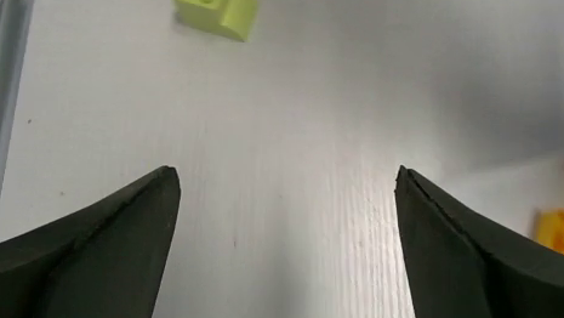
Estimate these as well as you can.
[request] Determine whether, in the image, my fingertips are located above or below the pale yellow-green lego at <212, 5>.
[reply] Below.
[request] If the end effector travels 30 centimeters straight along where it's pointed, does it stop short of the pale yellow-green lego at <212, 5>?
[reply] No.
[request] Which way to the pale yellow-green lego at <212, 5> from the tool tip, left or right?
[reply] Left.
